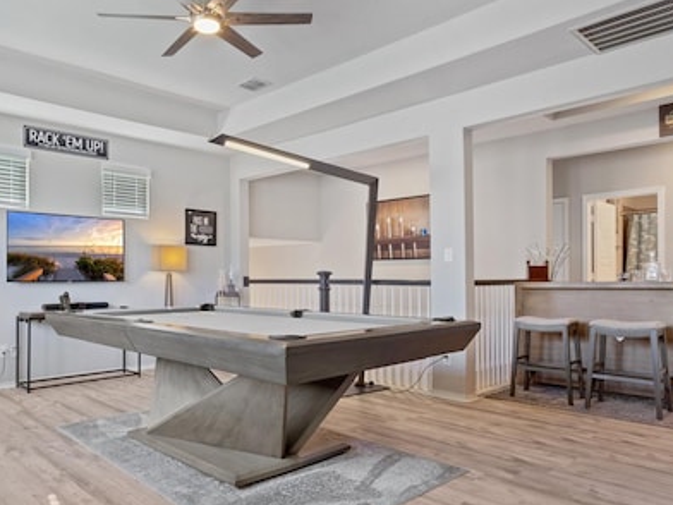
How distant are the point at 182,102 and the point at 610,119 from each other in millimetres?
4626

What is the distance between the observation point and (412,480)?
109 inches

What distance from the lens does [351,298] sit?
5604mm

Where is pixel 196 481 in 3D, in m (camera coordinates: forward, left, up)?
(2.63, 0.73, -1.18)

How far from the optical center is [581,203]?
6.87 meters

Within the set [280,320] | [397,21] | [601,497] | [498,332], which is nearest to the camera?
[601,497]

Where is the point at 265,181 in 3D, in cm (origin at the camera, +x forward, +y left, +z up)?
(786, 107, 103)

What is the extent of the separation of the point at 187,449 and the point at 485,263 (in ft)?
16.5

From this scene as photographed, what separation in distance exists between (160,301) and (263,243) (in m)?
2.59

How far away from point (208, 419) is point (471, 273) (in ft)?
9.12

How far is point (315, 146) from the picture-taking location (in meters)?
6.20

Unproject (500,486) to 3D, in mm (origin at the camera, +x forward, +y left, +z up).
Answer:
(2713, -814, -1184)

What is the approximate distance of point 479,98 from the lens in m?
4.83

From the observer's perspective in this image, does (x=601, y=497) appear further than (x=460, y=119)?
No

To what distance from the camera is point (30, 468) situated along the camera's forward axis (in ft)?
9.08

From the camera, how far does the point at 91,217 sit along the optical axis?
5657 millimetres

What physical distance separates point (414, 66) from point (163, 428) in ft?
11.1

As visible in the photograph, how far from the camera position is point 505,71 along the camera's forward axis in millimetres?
4491

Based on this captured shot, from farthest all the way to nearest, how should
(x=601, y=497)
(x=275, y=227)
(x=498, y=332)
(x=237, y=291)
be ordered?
1. (x=275, y=227)
2. (x=237, y=291)
3. (x=498, y=332)
4. (x=601, y=497)

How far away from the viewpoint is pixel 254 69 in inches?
202

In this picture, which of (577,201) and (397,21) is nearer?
(397,21)

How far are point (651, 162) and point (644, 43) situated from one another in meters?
2.79

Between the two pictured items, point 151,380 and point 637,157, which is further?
point 637,157
